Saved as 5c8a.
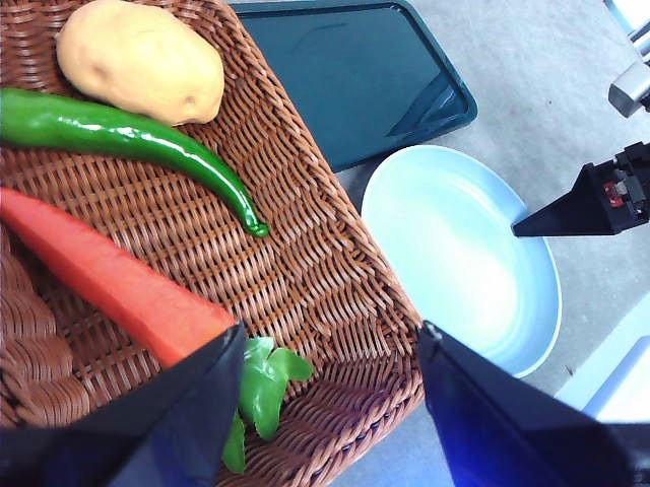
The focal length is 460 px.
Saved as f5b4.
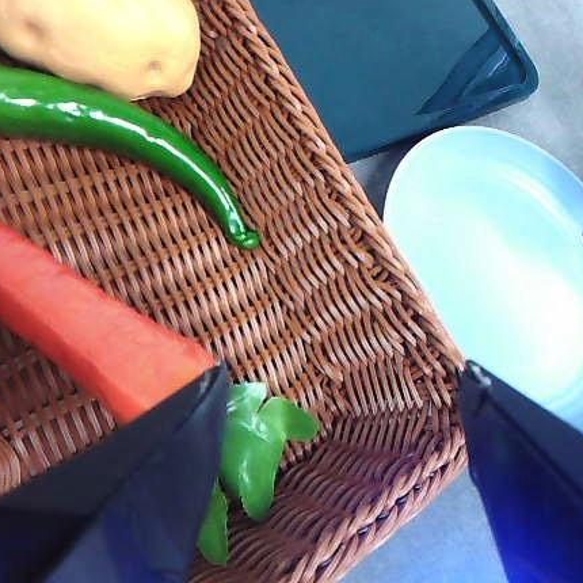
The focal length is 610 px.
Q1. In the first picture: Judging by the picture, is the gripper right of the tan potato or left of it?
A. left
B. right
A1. B

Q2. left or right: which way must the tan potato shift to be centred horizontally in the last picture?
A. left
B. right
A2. B

